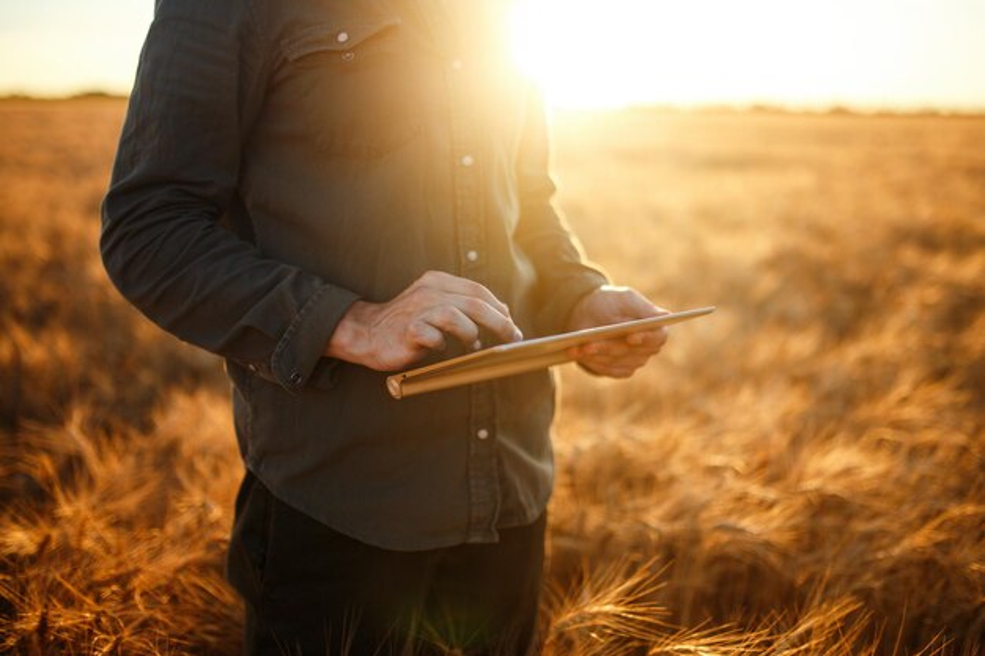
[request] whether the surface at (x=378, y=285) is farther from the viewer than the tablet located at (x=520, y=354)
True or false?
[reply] true
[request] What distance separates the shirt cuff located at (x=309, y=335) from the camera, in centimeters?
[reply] I'd say 49.3 cm.
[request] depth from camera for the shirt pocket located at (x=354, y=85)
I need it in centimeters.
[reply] Approximately 52.8 cm.
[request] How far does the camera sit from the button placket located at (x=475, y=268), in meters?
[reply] It's roughly 0.581 m from the lens.
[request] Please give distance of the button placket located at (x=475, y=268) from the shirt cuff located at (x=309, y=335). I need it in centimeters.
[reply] Best guess: 15.4 cm.
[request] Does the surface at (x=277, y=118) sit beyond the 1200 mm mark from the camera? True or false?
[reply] false
